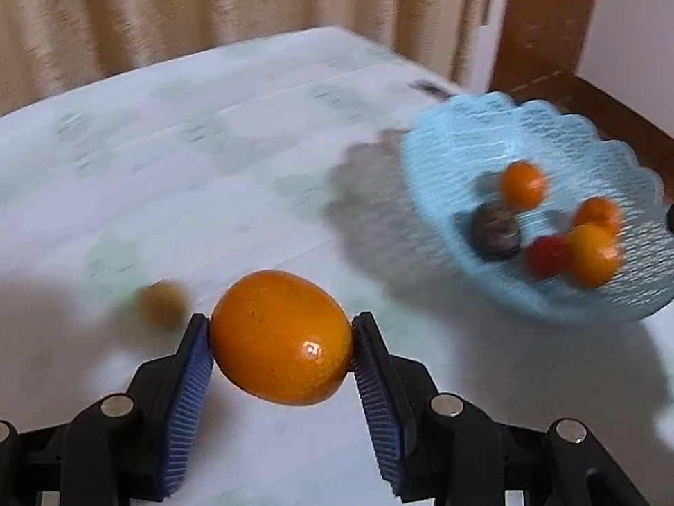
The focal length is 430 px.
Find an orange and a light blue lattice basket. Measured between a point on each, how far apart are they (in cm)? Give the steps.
Orange: pixel (280, 338), depth ~ 10.2 cm
Light blue lattice basket: pixel (457, 150), depth ~ 30.3 cm
Difference in the image plane ~ 15.6 cm
Depth difference = 30.3 - 10.2 = 20.1 cm
Distance = sqrt(difference in the image plane**2 + depth difference**2) = sqrt(15.6**2 + 20.1**2) = 25.4 cm
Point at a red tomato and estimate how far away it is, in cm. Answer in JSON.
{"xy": [549, 254], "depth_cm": 23.3}
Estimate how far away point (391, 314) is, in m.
0.232
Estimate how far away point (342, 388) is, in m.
0.201
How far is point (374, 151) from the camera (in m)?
0.344
